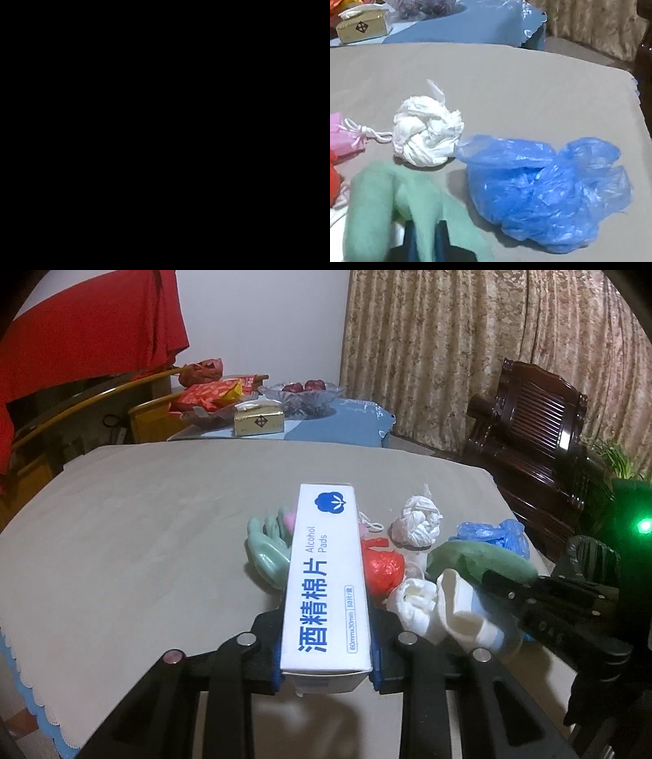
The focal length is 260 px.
Q: Roughly how far is point column 607, row 44 from point column 461, row 38 in the actual scene? [m]
A: 1.781
Q: How far back from the lens is the green cloth at column 423, row 210? [m]
A: 0.106
Q: Give the depth of point column 572, row 186 relative to the camera. [m]
A: 0.150
Q: Give an estimate of the distance between the green cloth at column 423, row 210 and point column 569, row 18. [m]
A: 2.250
Q: What depth does the camera see point column 547, row 123 at? [m]
A: 0.266
Q: Checking: how far is point column 461, row 38 from my camera right now? [m]
A: 0.490
Q: So how far away from us is point column 415, row 203 in this picture? [m]
A: 0.106
